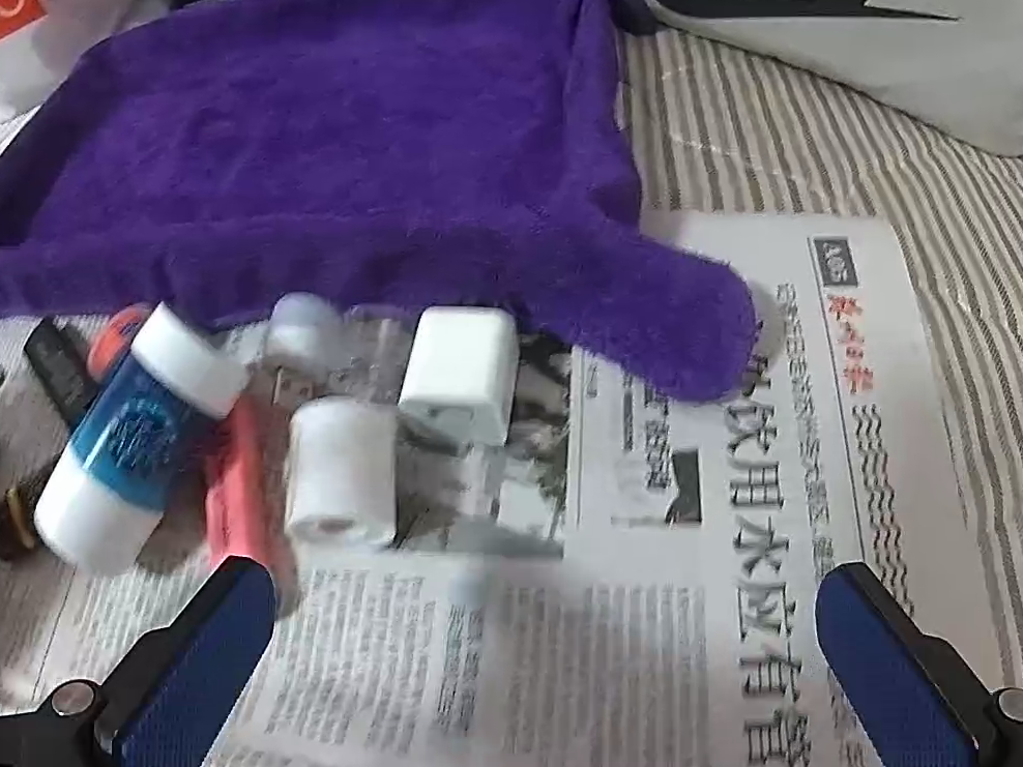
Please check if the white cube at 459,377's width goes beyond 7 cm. no
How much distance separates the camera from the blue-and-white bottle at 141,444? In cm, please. about 14.4 cm
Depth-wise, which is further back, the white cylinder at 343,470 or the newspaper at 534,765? the white cylinder
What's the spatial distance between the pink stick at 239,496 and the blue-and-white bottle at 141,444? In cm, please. about 3.2 cm
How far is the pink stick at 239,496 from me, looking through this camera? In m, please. about 0.162 m
